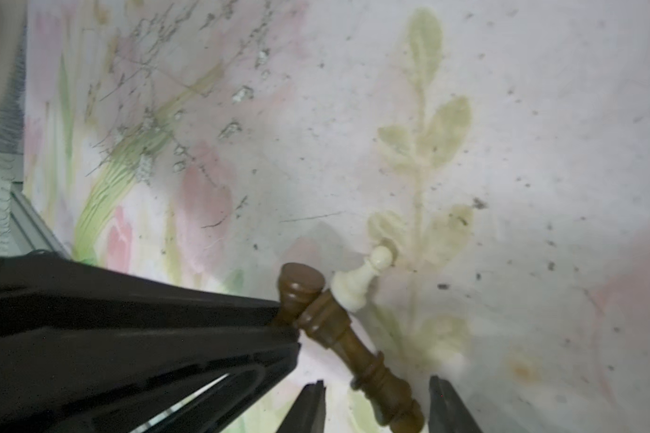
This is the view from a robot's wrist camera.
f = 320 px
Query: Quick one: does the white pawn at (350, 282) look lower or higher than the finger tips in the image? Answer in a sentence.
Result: The white pawn at (350, 282) is higher in the image.
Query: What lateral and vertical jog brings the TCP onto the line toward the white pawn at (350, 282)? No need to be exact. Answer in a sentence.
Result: Slide 9 mm left and 17 mm up.
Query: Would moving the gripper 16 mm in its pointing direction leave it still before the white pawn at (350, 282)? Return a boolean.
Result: True
